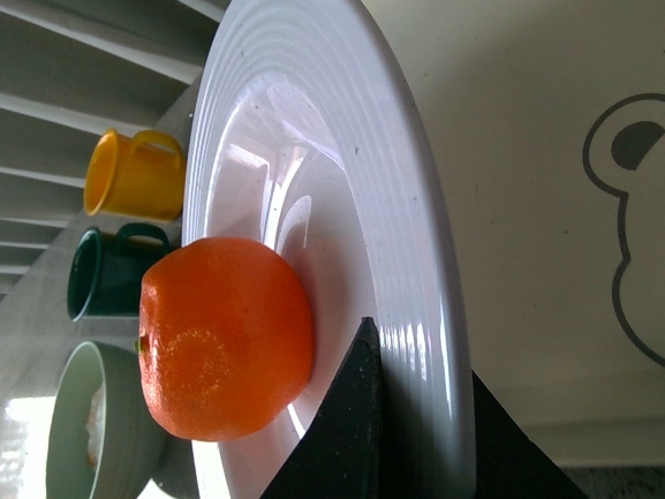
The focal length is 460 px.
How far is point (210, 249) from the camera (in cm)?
15.5
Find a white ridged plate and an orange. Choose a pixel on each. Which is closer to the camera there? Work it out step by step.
White ridged plate: at (310, 158), depth: about 16.0 cm
Orange: at (226, 342), depth: about 13.9 cm
Compare the depths: 13.9 < 16.0
Closer to the camera: orange
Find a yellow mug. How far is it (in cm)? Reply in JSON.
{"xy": [136, 175], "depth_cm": 38.1}
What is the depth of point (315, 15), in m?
0.096
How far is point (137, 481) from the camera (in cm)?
32.7
